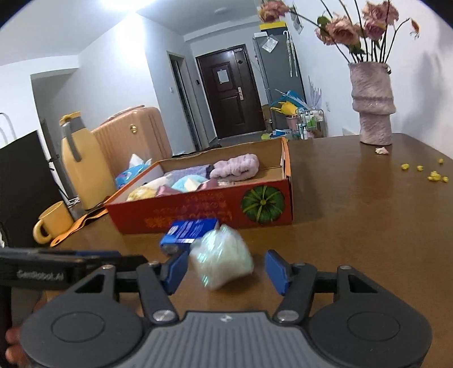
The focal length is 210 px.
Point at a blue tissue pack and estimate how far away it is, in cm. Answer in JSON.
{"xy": [183, 233], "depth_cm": 28.5}
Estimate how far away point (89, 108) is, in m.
2.70
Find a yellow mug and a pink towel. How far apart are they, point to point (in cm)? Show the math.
Yellow mug: at (55, 220), depth: about 44.8 cm
Pink towel: at (241, 168), depth: about 43.8 cm
Gap in the image plane: about 52.8 cm
Depth gap = 44.8 - 43.8 = 1.0 cm
Straight-line distance = sqrt(gap in the image plane^2 + depth gap^2) = sqrt(52.8^2 + 1.0^2) = 52.8 cm
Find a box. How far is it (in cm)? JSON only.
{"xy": [239, 206], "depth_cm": 28.4}
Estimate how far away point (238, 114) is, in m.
4.53
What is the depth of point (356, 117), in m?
1.02
